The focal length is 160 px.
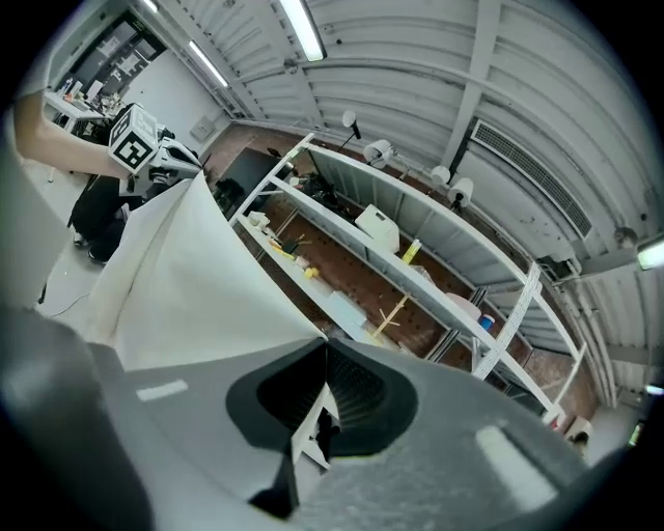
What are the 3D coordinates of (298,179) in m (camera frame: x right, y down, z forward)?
(-0.235, -0.642, 1.130)

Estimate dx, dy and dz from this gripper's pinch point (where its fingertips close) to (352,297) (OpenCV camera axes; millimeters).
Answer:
(227, 271, 1314)

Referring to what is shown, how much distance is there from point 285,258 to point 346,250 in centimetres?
69.6

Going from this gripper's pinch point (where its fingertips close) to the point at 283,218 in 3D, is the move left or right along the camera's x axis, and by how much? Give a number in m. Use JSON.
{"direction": "left", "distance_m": 0.537}

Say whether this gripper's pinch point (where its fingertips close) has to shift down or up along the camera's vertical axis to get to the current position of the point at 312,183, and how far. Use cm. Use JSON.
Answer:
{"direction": "up", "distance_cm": 67.6}

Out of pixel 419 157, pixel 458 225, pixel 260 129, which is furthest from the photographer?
pixel 260 129

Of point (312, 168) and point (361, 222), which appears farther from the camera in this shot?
point (312, 168)

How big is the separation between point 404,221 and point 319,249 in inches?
33.67

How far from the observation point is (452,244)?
0.929 metres

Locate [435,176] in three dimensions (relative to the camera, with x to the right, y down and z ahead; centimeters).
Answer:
(72.1, -57.7, 86.1)

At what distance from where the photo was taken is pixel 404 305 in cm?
128.1

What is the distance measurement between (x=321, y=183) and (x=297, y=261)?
0.689m

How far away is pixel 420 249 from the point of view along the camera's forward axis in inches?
52.29

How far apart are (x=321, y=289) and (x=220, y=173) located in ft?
10.788

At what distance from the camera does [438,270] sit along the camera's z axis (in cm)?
124.8

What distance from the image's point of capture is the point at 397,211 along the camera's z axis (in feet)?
3.686

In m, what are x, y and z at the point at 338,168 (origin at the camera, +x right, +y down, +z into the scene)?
(0.086, -0.778, 1.187)

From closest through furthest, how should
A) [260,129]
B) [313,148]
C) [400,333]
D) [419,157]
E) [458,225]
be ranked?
1. [458,225]
2. [313,148]
3. [400,333]
4. [419,157]
5. [260,129]

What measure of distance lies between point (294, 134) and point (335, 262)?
2369mm

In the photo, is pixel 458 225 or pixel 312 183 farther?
pixel 312 183

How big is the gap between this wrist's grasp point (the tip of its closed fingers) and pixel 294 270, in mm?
831

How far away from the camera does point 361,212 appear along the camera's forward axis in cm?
153.3

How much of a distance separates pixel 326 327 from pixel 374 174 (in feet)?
3.422

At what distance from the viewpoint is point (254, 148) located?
2.401 meters

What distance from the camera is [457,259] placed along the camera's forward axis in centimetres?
102.6

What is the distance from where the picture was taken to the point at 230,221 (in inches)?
46.56

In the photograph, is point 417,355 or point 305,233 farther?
point 305,233
